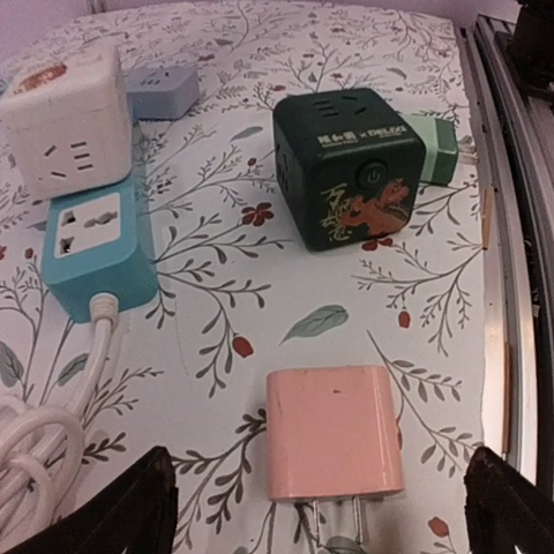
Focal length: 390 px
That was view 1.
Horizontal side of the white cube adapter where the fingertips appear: right
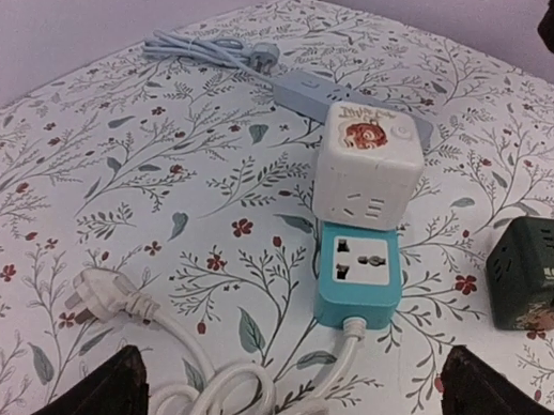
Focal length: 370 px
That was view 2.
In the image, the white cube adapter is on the right.
